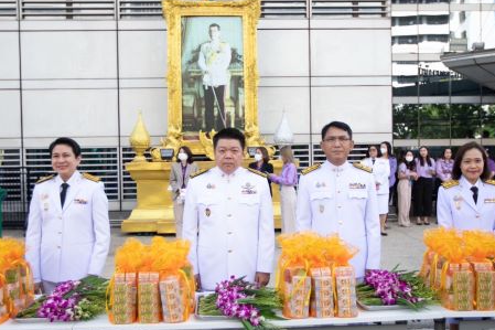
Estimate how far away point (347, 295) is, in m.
2.670
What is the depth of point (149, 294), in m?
2.600
